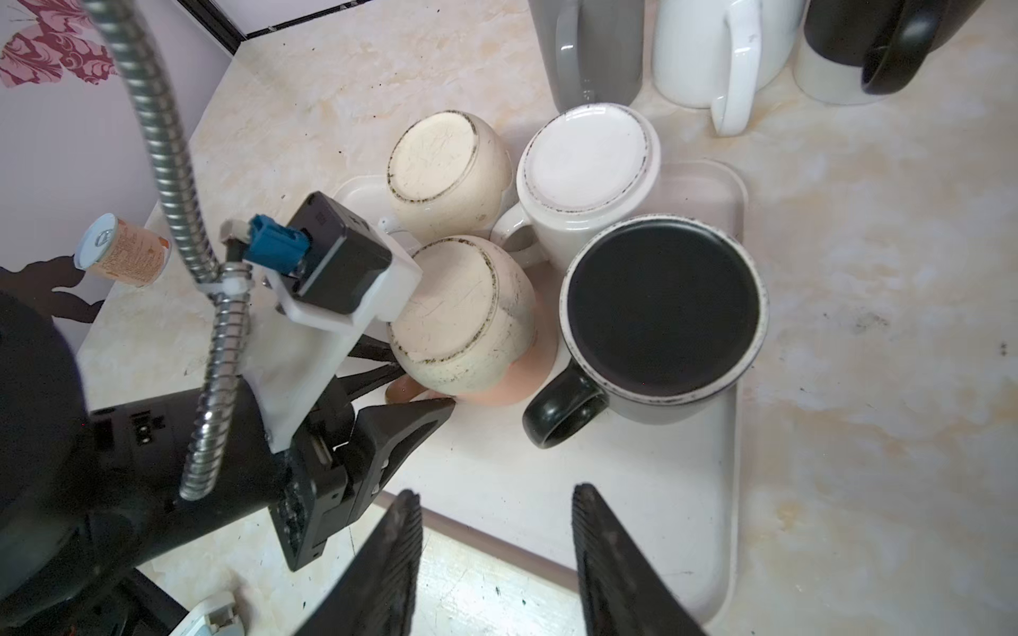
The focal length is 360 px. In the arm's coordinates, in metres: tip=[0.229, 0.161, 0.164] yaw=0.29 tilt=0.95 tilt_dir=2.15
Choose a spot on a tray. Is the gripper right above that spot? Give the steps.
Tray: at (496, 484)
Going straight down, the gripper lands at: (581, 487)
Error right in the image ≈ -0.057 m
Error up in the image ≈ 0.002 m
Image right, in the arm's axes = (cos(yaw), sin(yaw)) = (cos(0.29), sin(0.29)) = (0.958, 0.286)
Image up, in the arm's axes = (-sin(yaw), cos(yaw)) = (-0.286, 0.958)
Move = error right × image right + error up × image up = -0.057 × (0.958, 0.286) + 0.002 × (-0.286, 0.958) = (-0.055, -0.014) m
New position = tip + move = (0.229, 0.161) + (-0.055, -0.014) = (0.174, 0.147) m
Distance to move = √((-0.055)² + (-0.014)²) = 0.057 m
Lined up (within 0.02 m)? 0.057 ≥ 0.02, so no
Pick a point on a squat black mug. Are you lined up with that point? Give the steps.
Squat black mug: at (663, 301)
Going straight down, the gripper lands at: (581, 487)
Error right in the image ≈ 0.057 m
Error up in the image ≈ 0.069 m
Image right, in the arm's axes = (cos(yaw), sin(yaw)) = (cos(0.29), sin(0.29)) = (0.958, 0.286)
Image up, in the arm's axes = (-sin(yaw), cos(yaw)) = (-0.286, 0.958)
Move = error right × image right + error up × image up = 0.057 × (0.958, 0.286) + 0.069 × (-0.286, 0.958) = (0.035, 0.082) m
New position = tip + move = (0.229, 0.161) + (0.035, 0.082) = (0.264, 0.243) m
Distance to move = √(0.035² + 0.082²) = 0.089 m
Lined up (within 0.02 m)? 0.089 ≥ 0.02, so no
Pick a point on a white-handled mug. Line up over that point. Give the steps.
White-handled mug: at (722, 43)
Going straight down, the gripper lands at: (581, 487)
Error right in the image ≈ 0.126 m
Error up in the image ≈ 0.241 m
Image right, in the arm's axes = (cos(yaw), sin(yaw)) = (cos(0.29), sin(0.29)) = (0.958, 0.286)
Image up, in the arm's axes = (-sin(yaw), cos(yaw)) = (-0.286, 0.958)
Move = error right × image right + error up × image up = 0.126 × (0.958, 0.286) + 0.241 × (-0.286, 0.958) = (0.052, 0.267) m
New position = tip + move = (0.229, 0.161) + (0.052, 0.267) = (0.281, 0.428) m
Distance to move = √(0.052² + 0.267²) = 0.272 m
Already lined up (within 0.02 m)? 0.272 ≥ 0.02, so no
